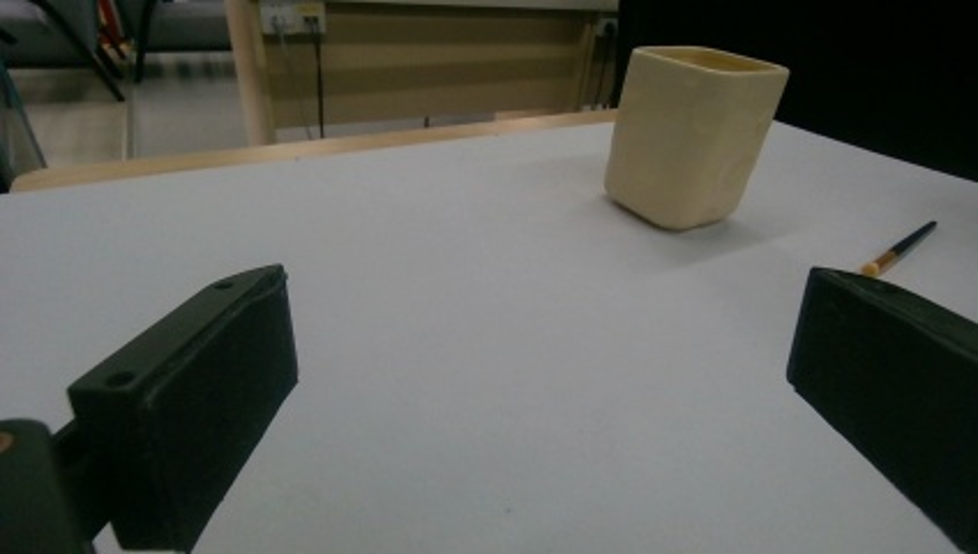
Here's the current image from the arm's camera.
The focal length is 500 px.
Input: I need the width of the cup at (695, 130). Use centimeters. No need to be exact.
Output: Around 10cm, I'd say.
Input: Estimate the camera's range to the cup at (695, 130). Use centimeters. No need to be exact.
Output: 31cm or so.
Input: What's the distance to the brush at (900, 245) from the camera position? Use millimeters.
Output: 363mm.
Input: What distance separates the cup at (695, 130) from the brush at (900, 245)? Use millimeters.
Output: About 190mm apart.
